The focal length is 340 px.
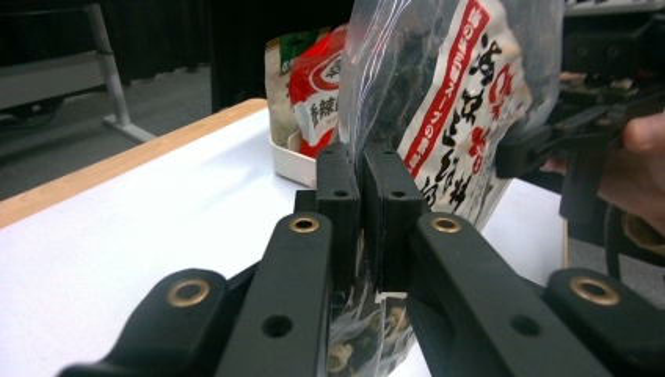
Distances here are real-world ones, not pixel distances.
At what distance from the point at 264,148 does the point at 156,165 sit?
0.489ft

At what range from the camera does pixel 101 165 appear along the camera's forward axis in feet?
1.512

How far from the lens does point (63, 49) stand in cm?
151.2

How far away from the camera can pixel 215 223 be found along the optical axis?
1.231 feet

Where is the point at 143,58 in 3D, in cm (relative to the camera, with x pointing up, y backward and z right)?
(85.5, -222.4, -124.3)

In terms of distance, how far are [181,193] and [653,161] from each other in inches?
17.06

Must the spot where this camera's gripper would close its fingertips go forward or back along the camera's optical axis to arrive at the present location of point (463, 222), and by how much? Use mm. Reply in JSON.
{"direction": "back", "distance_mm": 30}

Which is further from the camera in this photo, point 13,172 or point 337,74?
point 13,172

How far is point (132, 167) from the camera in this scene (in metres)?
0.456

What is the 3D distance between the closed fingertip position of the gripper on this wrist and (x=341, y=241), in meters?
0.028

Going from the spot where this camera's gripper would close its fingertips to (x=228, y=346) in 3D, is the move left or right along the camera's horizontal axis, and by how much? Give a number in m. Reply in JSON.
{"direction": "left", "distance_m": 0.019}

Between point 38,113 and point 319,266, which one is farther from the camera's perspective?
point 38,113

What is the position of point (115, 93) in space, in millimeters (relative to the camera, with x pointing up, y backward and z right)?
(460, -1627, -1045)

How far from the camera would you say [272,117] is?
42.1 cm

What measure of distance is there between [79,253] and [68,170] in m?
1.461

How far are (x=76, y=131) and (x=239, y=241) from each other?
1.857m

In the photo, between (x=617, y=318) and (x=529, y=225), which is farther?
(x=529, y=225)

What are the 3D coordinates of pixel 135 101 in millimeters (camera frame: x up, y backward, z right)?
(530, -2047, -1191)

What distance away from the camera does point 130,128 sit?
68.92 inches

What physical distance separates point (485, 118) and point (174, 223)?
32.9 cm

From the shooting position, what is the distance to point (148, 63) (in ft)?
7.425

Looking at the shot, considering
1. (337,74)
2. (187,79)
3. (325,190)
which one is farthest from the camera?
(187,79)

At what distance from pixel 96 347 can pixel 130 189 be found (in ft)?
0.662

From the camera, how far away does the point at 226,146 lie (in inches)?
19.98

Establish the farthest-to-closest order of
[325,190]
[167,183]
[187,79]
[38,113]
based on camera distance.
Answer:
[187,79], [38,113], [167,183], [325,190]

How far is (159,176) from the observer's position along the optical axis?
43.1cm

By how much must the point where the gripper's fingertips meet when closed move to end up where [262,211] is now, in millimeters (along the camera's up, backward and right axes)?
(-31, -294, -87)
